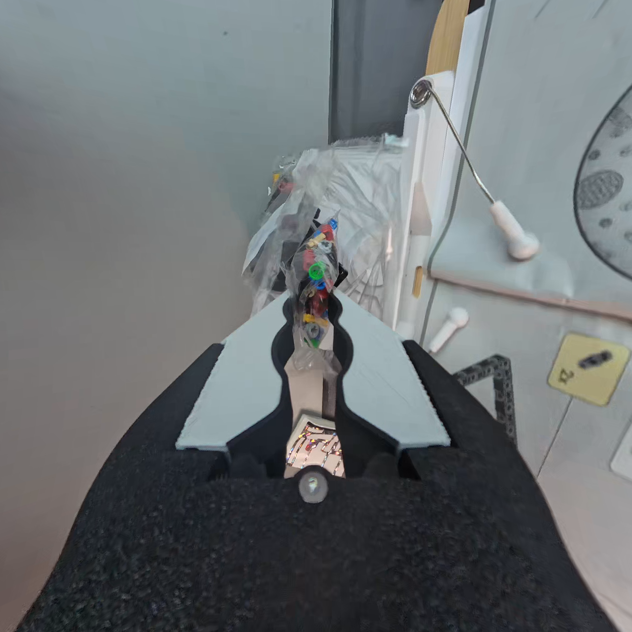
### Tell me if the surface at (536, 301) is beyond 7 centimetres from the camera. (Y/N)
Y

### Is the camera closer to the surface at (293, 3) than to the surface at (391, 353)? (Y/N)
N

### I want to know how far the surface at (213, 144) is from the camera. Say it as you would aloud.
twenty-six centimetres

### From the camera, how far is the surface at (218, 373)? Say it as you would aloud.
eight centimetres

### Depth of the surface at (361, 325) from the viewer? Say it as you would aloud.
ten centimetres

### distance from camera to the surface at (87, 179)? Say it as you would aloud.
twenty-four centimetres

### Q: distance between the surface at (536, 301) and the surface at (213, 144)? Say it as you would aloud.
twenty-nine centimetres

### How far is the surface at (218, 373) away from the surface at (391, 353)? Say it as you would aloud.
six centimetres

